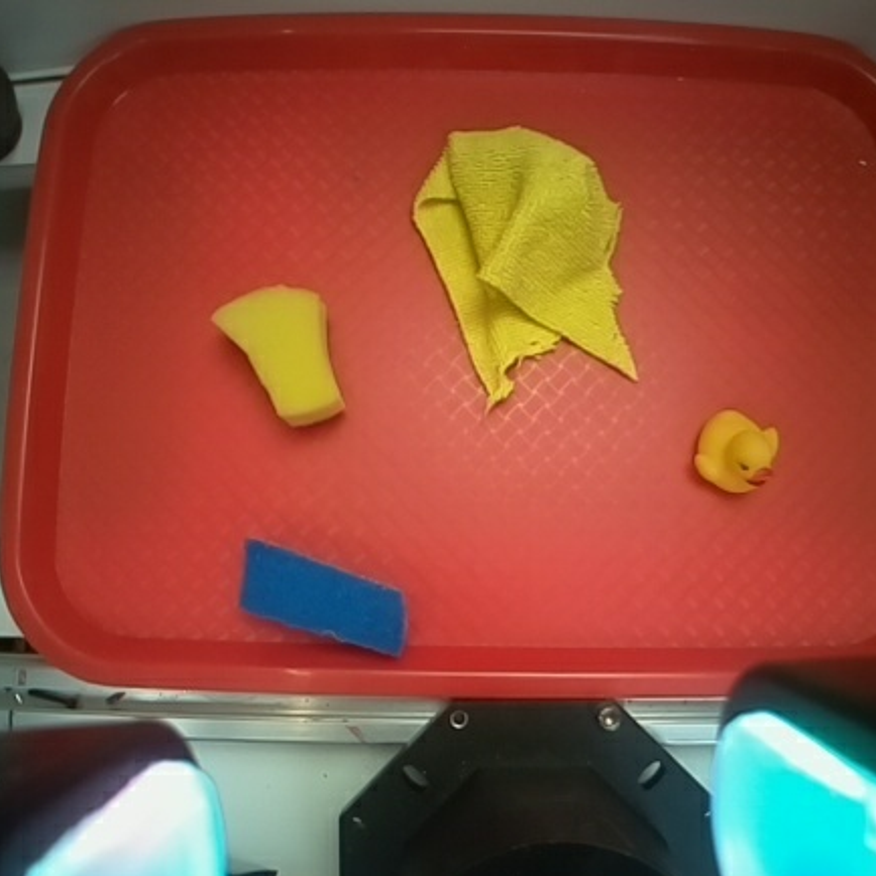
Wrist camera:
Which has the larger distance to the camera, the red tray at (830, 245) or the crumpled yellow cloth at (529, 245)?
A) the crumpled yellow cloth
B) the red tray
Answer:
B
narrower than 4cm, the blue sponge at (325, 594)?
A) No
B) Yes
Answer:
B
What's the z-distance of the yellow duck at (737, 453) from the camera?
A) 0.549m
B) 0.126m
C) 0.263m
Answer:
C
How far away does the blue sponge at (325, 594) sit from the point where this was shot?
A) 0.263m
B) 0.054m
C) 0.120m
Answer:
A
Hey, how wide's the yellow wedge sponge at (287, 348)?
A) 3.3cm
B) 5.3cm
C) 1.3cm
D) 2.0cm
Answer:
A
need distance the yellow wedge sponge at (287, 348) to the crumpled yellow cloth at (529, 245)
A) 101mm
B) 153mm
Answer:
A
